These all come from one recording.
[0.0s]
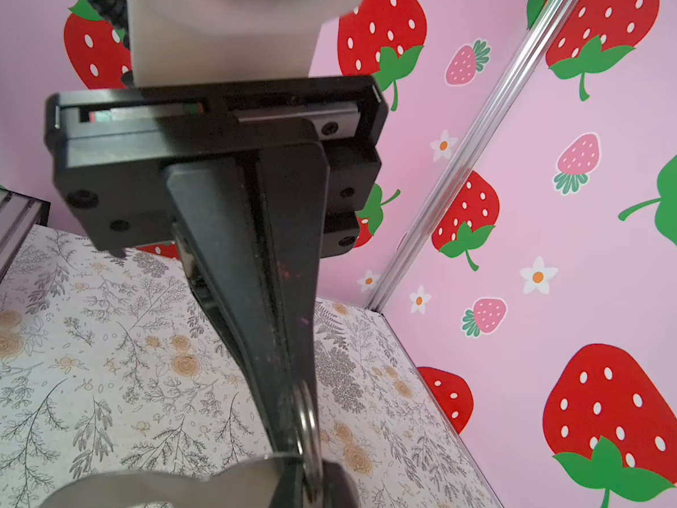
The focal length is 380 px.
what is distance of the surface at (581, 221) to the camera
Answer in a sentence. The distance between the lens and the surface at (581, 221) is 65.4 cm.
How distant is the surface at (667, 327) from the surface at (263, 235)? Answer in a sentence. In the real scene, the surface at (263, 235) and the surface at (667, 327) are separated by 62.3 cm, point to point.
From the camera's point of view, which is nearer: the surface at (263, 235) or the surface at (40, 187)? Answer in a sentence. Of the surface at (263, 235) and the surface at (40, 187), the one in front from the camera's view is the surface at (263, 235).
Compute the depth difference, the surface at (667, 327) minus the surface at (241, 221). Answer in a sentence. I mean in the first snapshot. The surface at (667, 327) is more remote from the camera than the surface at (241, 221) by 43.0 cm.
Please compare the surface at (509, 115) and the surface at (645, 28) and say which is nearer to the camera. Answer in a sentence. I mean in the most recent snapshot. In the depth comparison of the surface at (509, 115) and the surface at (645, 28), the closer one is the surface at (645, 28).
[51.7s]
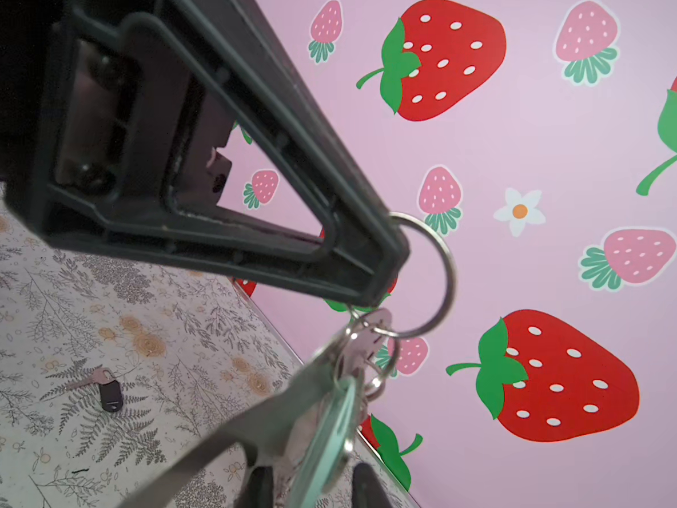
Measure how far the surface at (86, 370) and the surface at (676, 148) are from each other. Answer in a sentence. Going straight from the surface at (86, 370) to the surface at (676, 148) covers 73.5 cm.
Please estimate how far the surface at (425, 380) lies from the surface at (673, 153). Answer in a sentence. As the crow flies, the surface at (425, 380) to the surface at (673, 153) is 41.4 cm.
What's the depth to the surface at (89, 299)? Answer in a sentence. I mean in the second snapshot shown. The surface at (89, 299) lies at roughly 51.7 cm from the camera.
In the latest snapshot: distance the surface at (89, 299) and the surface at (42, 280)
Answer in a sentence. The vector from the surface at (89, 299) to the surface at (42, 280) has a length of 6.1 cm.
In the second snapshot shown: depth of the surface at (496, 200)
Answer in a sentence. The surface at (496, 200) lies at roughly 57.3 cm from the camera.
